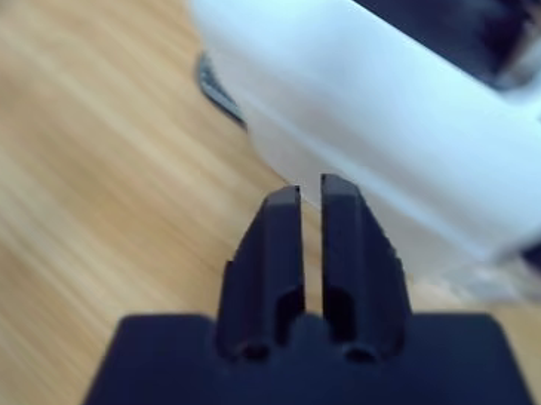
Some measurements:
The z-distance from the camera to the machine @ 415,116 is 170 mm.
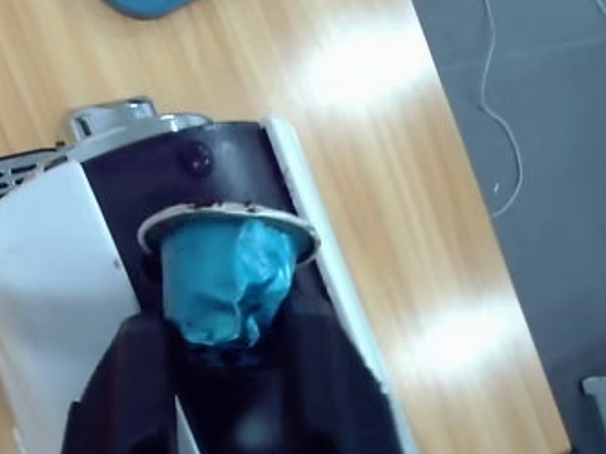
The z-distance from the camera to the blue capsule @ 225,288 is 97 mm.
